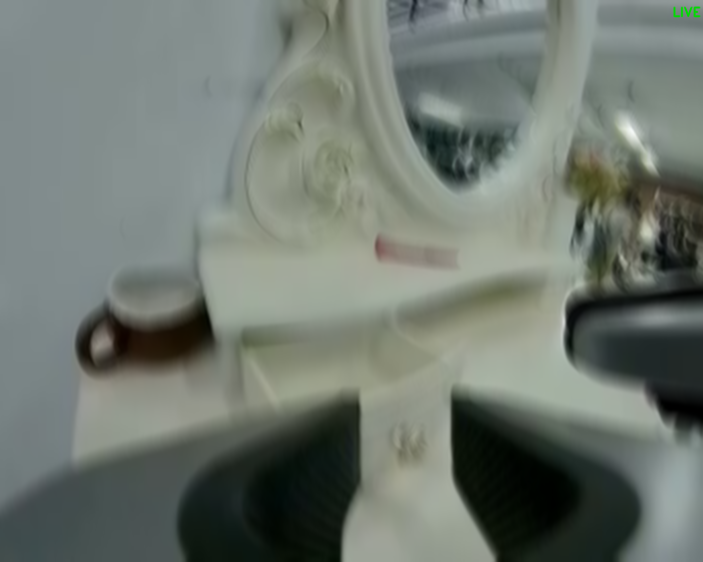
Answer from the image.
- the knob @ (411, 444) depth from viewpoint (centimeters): 19
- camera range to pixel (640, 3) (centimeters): 118
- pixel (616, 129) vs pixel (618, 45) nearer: pixel (618, 45)
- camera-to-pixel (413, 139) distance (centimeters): 35
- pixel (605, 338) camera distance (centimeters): 9
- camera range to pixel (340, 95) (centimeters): 29
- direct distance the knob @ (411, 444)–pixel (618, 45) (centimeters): 331
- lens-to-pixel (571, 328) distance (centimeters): 10
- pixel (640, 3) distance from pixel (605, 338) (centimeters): 324
